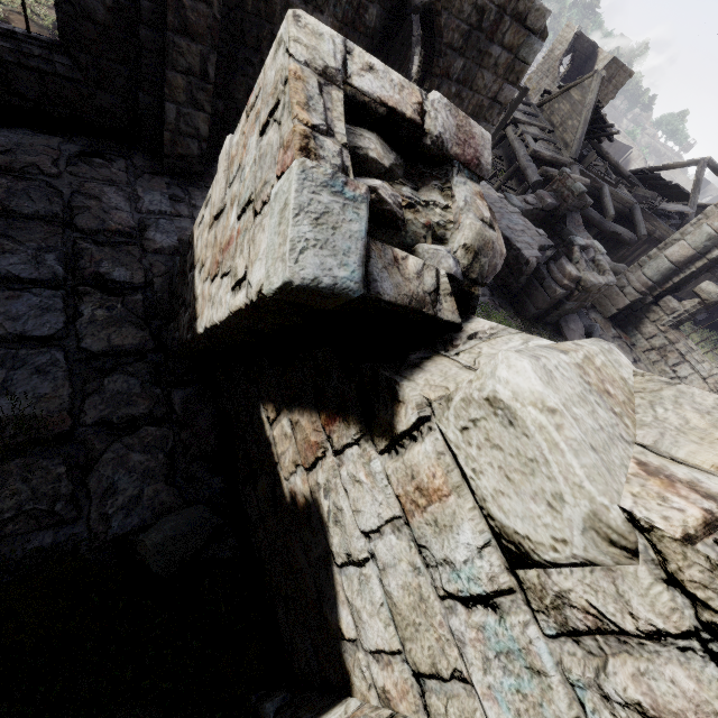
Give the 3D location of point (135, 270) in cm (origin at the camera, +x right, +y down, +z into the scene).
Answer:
(-341, -134, 547)

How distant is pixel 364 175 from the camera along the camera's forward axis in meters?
1.79

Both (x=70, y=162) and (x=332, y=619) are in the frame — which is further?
(x=70, y=162)

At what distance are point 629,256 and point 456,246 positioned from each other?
1034 inches

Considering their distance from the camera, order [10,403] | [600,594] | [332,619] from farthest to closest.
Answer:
1. [10,403]
2. [332,619]
3. [600,594]

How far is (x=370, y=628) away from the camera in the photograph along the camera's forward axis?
2.08m

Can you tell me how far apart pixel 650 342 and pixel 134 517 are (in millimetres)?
15332

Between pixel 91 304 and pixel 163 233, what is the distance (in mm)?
1868

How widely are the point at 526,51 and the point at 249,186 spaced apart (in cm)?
1020

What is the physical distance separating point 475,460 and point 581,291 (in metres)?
9.85

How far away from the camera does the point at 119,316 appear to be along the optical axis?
16.3 feet

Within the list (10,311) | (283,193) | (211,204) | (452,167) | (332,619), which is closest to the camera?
(283,193)

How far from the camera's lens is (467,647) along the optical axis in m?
1.47

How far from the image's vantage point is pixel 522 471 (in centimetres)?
115

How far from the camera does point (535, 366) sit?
45.5 inches

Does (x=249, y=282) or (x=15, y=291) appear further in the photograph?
(x=15, y=291)

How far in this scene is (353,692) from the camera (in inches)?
91.8

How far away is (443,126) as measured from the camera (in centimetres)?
202

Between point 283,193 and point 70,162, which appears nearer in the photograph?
point 283,193

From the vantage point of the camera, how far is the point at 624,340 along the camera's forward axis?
12547 mm

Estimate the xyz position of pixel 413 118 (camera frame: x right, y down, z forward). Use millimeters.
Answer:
(290, -1284, 1916)

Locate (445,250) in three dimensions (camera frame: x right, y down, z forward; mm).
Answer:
(457, -569, 1887)

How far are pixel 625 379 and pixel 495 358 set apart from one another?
617 millimetres
